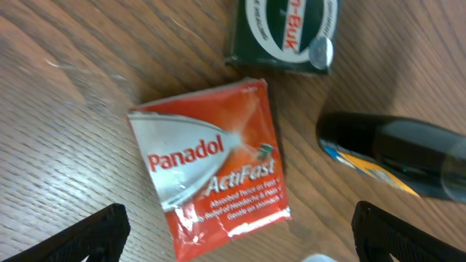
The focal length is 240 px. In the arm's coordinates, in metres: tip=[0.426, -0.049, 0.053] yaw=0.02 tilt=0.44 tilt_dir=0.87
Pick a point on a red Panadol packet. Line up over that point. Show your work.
Red Panadol packet: at (204, 132)
Going straight down, the gripper lands at: (216, 189)
Error right in the picture ~ -0.005 m
Error up in the picture ~ 0.030 m
Picture right, in the arm's axes = (cos(yaw), sin(yaw)) = (cos(0.02), sin(0.02)) = (1.000, 0.020)
Picture up, in the arm's axes = (-sin(yaw), cos(yaw)) = (-0.020, 1.000)
Move = error right * picture right + error up * picture up = -0.005 * (1.000, 0.020) + 0.030 * (-0.020, 1.000) = (-0.006, 0.030) m
Target = tip + move = (0.426, -0.049) + (-0.006, 0.030) = (0.420, -0.019) m
Length of the move = sqrt((-0.006)**2 + 0.030**2) = 0.031 m
Lined up to begin with (within 0.02 m)? 0.031 >= 0.02, so no
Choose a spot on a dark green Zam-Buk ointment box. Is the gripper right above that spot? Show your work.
Dark green Zam-Buk ointment box: at (282, 33)
Going straight down, the gripper lands at: (216, 189)
Error right in the picture ~ 0.038 m
Error up in the picture ~ 0.082 m
Picture right, in the arm's axes = (cos(yaw), sin(yaw)) = (cos(0.02), sin(0.02)) = (1.000, 0.020)
Picture up, in the arm's axes = (-sin(yaw), cos(yaw)) = (-0.020, 1.000)
Move = error right * picture right + error up * picture up = 0.038 * (1.000, 0.020) + 0.082 * (-0.020, 1.000) = (0.036, 0.083) m
Target = tip + move = (0.426, -0.049) + (0.036, 0.083) = (0.462, 0.034) m
Length of the move = sqrt(0.036**2 + 0.083**2) = 0.090 m
Lined up (within 0.02 m)? 0.090 >= 0.02, so no
